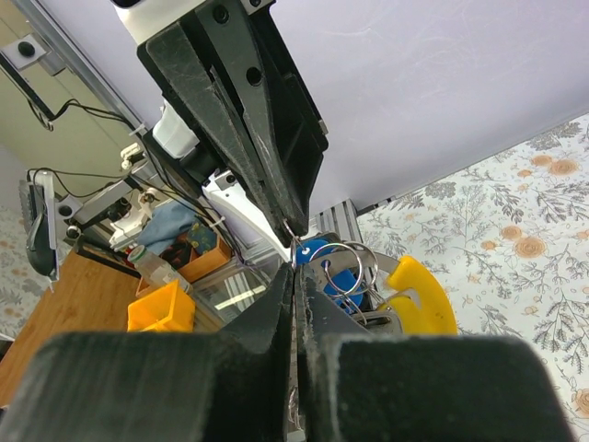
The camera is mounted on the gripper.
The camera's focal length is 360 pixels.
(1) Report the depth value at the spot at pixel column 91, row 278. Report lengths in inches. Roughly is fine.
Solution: 85
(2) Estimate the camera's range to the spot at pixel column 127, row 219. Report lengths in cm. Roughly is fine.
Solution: 136
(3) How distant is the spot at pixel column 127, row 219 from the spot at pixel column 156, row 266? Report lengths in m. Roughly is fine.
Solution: 0.64
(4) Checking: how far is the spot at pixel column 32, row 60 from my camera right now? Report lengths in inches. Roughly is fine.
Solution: 24
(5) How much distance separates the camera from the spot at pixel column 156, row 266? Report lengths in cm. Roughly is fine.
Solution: 82
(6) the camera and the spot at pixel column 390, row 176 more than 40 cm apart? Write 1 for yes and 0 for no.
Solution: 1
